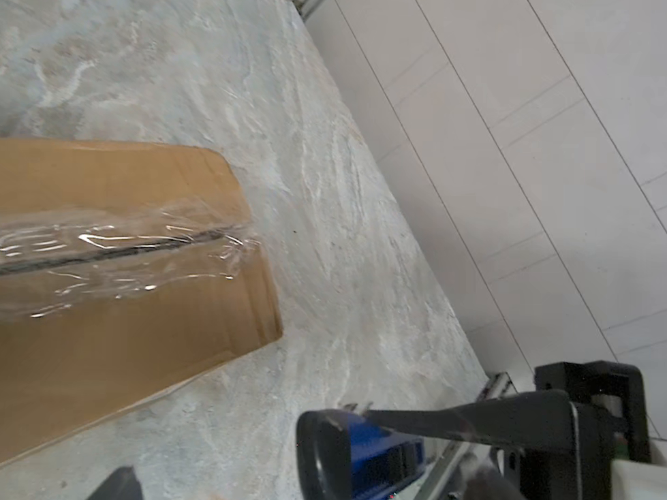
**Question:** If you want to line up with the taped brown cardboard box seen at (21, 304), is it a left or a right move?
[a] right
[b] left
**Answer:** [b]

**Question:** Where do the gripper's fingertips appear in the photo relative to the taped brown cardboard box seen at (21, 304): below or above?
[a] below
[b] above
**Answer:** [a]

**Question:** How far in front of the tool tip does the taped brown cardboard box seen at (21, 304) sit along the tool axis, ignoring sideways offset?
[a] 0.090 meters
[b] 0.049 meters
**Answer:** [a]

